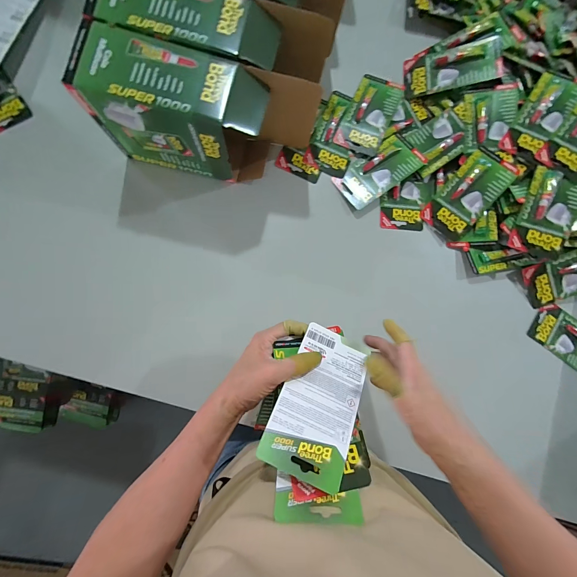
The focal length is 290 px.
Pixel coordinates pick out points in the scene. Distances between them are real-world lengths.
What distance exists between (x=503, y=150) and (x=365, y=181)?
0.25 metres

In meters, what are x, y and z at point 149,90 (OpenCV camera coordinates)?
(-0.169, -0.242, 0.356)

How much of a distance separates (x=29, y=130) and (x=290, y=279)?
51.6cm

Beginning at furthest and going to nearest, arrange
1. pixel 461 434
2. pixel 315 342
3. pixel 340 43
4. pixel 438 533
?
pixel 340 43, pixel 315 342, pixel 461 434, pixel 438 533

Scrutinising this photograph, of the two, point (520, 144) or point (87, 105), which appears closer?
point (87, 105)

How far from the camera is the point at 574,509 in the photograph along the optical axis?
1.714ft

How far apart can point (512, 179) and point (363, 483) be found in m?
0.55

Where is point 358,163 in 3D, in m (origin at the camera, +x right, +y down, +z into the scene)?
(0.132, -0.236, 0.552)

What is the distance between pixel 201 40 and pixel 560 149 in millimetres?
602

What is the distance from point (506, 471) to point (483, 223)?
16.49 inches

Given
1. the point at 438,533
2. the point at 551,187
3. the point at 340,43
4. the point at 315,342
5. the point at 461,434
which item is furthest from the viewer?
the point at 340,43

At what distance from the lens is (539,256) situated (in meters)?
0.52

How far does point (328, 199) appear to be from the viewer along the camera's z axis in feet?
1.79

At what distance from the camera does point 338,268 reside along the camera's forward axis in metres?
0.57

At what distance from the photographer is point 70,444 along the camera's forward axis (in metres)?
1.22

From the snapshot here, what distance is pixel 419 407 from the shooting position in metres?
0.29

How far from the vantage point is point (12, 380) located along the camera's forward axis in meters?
0.83

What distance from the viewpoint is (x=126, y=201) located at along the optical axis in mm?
516

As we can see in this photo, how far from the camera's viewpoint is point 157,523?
11.37 inches

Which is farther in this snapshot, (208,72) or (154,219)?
(154,219)

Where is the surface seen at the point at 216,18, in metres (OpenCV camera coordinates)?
(-0.093, -0.347, 0.375)

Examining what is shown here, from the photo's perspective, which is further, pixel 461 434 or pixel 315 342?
pixel 315 342

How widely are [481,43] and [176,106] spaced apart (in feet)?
1.87
